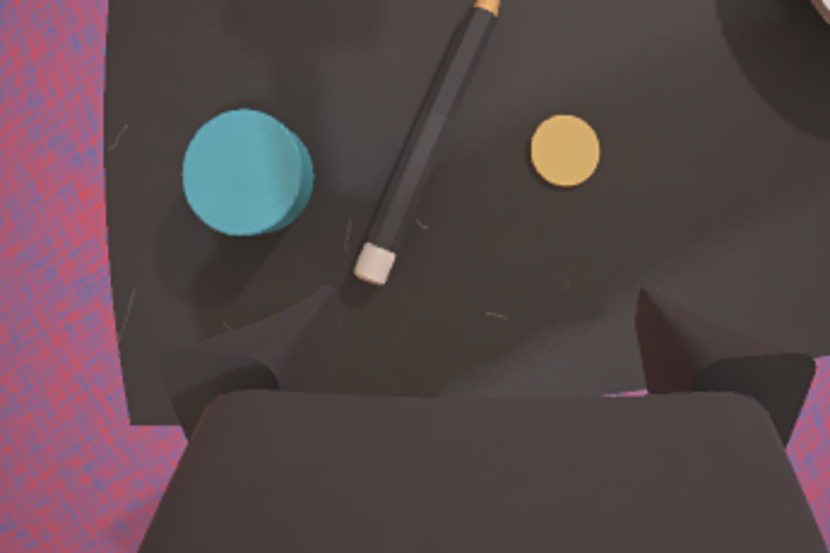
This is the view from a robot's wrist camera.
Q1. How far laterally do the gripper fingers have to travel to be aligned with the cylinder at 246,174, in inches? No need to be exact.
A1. 3 inches left

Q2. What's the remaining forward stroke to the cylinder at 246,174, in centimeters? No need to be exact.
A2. 3 centimeters

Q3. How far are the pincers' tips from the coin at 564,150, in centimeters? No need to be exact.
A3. 7 centimeters

